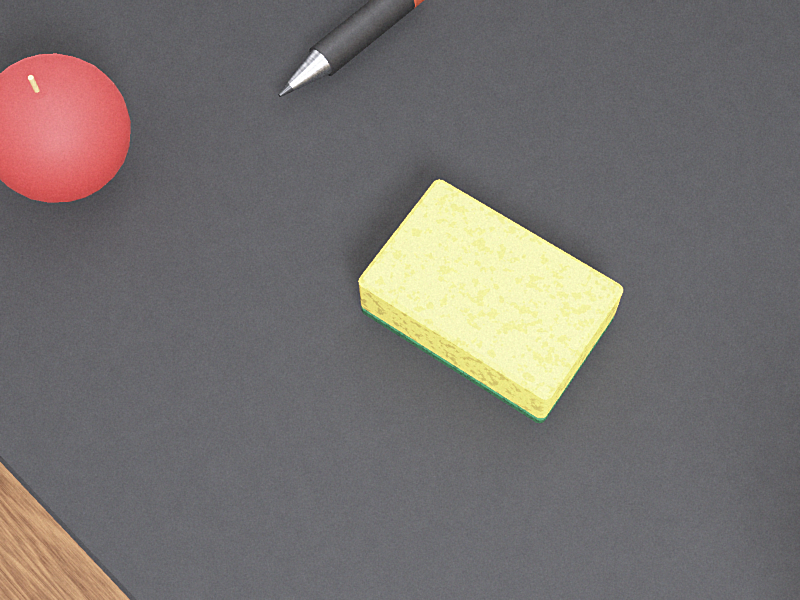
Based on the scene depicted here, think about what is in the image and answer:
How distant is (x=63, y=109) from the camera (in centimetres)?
58.2

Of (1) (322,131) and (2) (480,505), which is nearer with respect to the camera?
(2) (480,505)

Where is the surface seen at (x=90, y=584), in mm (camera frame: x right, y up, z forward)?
(-353, -325, 1468)

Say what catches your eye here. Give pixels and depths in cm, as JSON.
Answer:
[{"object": "sponge", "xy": [489, 299], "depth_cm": 57.1}]

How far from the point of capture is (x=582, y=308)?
0.57m

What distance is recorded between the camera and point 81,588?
1.47 meters

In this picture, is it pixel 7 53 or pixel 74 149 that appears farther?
pixel 7 53

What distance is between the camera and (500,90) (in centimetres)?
65.7

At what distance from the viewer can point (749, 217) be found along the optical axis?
24.61 inches

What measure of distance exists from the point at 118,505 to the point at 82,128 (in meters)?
0.17

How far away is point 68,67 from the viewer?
23.37 inches

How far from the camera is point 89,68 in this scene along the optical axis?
23.67 inches

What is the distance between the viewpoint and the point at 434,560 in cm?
55.7

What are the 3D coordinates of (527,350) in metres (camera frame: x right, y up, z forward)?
(0.056, -0.022, 0.561)

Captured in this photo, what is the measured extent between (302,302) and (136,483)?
113mm

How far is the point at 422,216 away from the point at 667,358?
0.430ft

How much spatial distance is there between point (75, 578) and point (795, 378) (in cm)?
107.7
